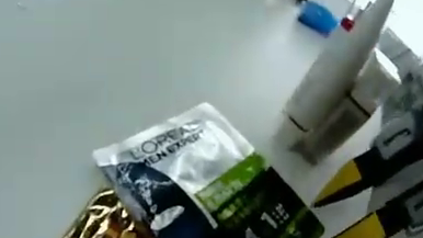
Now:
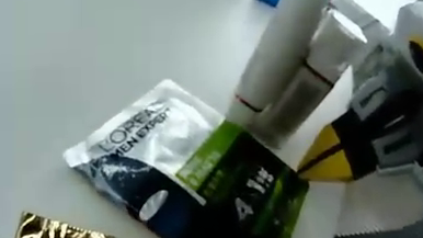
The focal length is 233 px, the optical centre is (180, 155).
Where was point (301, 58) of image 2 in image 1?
[347, 90]
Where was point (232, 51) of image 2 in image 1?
[279, 71]
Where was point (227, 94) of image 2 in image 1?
[275, 112]
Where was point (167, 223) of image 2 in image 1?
moved
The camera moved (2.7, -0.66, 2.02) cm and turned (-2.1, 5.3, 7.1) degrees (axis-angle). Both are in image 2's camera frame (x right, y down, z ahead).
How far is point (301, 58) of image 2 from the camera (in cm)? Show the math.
Same point in image 1: (347, 90)
Lens distortion: too large to triangulate
Depth by eye ≈ 12.9 cm
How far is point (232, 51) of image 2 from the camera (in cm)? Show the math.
Same point in image 1: (279, 71)
Lens distortion: too large to triangulate
Depth by eye ≈ 27.3 cm
